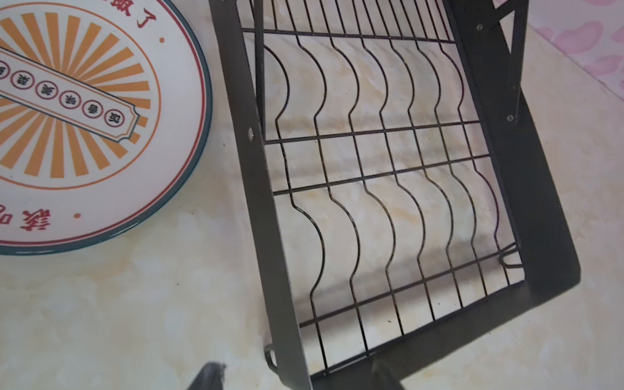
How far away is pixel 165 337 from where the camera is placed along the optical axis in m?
0.219

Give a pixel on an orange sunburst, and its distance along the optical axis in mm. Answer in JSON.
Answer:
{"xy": [9, 106], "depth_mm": 201}

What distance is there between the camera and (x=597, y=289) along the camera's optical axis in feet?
1.462

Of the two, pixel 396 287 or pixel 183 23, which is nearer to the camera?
pixel 183 23

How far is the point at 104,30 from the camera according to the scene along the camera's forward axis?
0.776 feet

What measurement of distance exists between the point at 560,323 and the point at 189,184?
42.7 cm

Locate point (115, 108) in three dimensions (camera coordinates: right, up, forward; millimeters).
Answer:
(-139, 57, 230)

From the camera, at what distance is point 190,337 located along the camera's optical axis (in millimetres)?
225

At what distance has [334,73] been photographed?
1.038 ft

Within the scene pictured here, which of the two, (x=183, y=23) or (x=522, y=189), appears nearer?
(x=183, y=23)

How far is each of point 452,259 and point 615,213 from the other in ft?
1.123

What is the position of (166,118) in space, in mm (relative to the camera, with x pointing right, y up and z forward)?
(-107, 52, 240)

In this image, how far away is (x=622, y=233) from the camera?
502 millimetres

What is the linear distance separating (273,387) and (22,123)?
234 mm

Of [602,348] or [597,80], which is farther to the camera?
[597,80]

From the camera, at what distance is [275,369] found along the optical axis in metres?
0.236

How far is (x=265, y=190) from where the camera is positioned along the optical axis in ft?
0.661

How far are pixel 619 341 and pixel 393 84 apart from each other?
1.364ft
